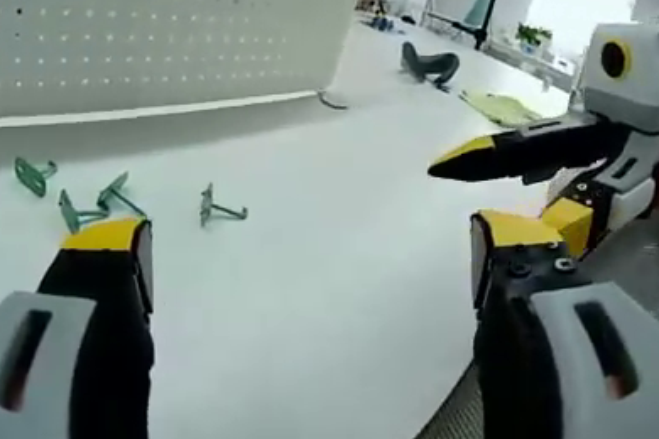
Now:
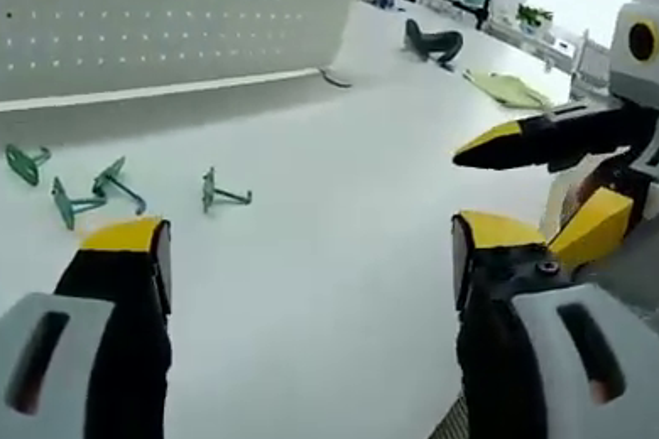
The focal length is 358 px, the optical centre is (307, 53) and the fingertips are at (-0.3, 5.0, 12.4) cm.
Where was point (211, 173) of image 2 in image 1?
[209, 190]
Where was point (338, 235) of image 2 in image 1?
[331, 250]
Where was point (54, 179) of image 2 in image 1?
[61, 192]
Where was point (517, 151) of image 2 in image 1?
[490, 164]
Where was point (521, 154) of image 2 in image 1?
[494, 167]
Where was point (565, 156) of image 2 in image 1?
[539, 169]
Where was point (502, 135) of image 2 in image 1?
[475, 149]
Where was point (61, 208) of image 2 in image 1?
[67, 219]
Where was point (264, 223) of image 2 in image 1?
[260, 239]
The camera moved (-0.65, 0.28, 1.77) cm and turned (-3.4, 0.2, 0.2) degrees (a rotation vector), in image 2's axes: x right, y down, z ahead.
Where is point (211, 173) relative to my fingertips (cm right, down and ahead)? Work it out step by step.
Match in image 1: (209, 190)
Lens distortion: too large to triangulate
Depth ≈ 28.4 cm
Right of the camera ≈ -8.1 cm
Down from the camera ≈ 10.2 cm
Offset = (right, down, depth) − fingertips = (-8.1, 10.2, 28.4) − (-0.3, 5.0, 12.4) = (-7.8, 5.2, 16.0) cm
Would the fingertips close on that exact spot? no
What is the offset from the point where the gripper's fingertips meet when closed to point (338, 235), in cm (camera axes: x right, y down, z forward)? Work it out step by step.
Match in image 1: (331, 250)
Lens distortion: too large to triangulate
Depth ≈ 27.5 cm
Right of the camera ≈ 2.7 cm
Down from the camera ≈ 15.4 cm
Offset = (right, down, depth) − fingertips = (2.7, 15.4, 27.5) − (-0.3, 5.0, 12.4) = (3.0, 10.4, 15.1) cm
Would the fingertips close on that exact spot? no
